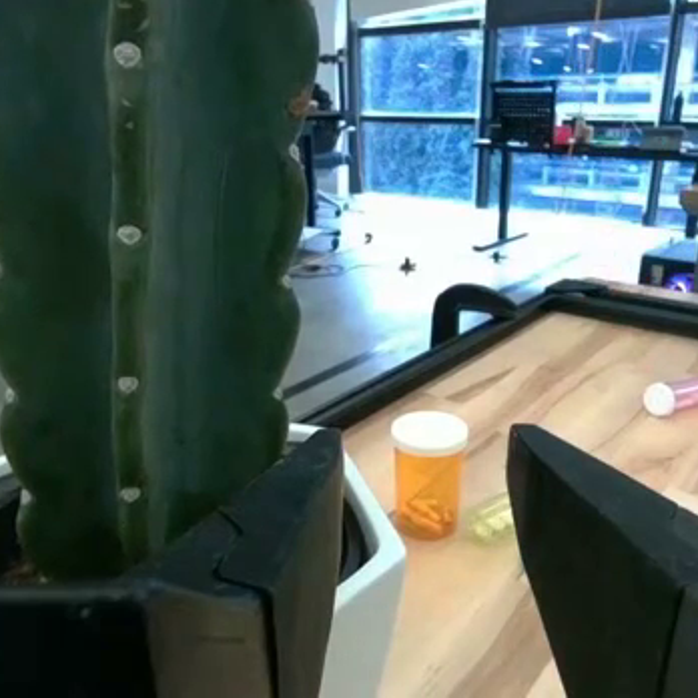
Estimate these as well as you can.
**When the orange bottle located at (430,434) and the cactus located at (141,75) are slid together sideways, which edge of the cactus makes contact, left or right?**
right

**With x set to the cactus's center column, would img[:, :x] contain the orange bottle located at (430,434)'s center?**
no

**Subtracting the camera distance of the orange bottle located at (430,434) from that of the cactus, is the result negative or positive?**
negative

